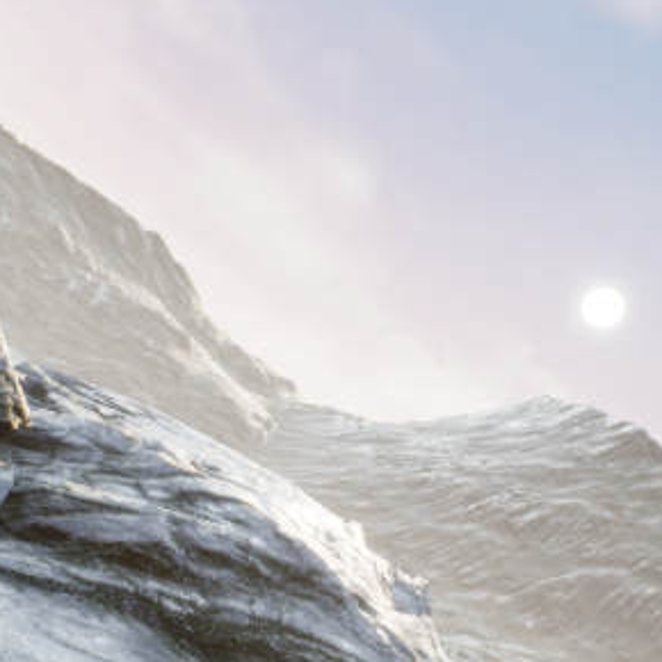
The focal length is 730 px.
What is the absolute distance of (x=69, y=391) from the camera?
21.0 meters

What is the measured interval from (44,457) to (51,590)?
4.41 metres

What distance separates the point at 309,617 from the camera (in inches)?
625

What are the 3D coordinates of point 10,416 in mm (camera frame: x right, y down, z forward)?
(-7237, 2055, 16474)

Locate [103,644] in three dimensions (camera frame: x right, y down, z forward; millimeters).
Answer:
(-3908, 5479, 12165)

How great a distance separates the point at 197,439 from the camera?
22.4m

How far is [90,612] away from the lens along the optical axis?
12.8 meters

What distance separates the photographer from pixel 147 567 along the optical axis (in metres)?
14.5

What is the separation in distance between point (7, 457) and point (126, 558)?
11.3 feet

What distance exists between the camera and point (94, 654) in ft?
38.5

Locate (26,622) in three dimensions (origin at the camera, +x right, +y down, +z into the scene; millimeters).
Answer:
(-4915, 4769, 11453)

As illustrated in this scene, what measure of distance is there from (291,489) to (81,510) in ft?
25.6

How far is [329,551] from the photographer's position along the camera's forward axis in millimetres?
19065

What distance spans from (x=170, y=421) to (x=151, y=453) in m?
4.63

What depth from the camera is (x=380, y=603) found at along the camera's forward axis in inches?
746

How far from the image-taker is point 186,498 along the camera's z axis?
16.9 metres
